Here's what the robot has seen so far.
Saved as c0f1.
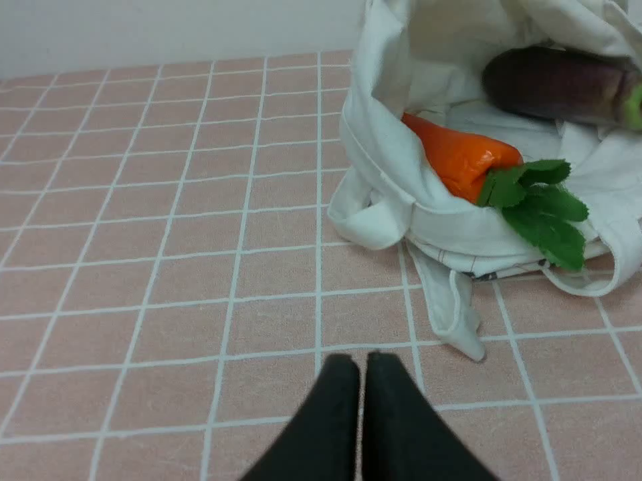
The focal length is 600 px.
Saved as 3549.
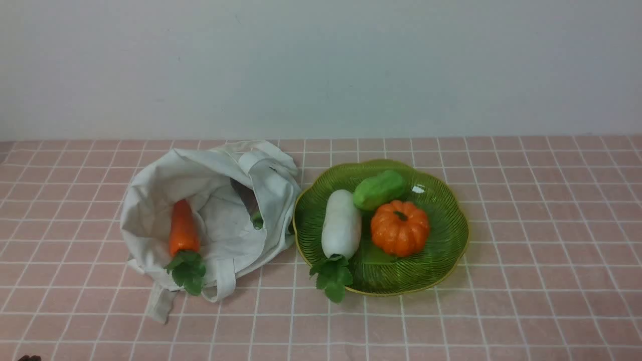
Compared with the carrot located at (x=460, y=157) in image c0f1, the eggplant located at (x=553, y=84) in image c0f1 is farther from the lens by 0.07 m.
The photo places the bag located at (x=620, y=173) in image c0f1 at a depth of 0.34 m.
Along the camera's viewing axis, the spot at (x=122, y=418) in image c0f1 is 0.28 m out.
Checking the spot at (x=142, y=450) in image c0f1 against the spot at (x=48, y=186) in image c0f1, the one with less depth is the spot at (x=142, y=450) in image c0f1.
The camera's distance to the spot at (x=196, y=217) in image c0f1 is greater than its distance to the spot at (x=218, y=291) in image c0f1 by 0.05 m.
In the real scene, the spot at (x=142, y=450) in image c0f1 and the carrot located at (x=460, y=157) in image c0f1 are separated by 0.21 m, point to point.
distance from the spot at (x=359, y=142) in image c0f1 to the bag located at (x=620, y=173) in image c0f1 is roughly 0.16 m
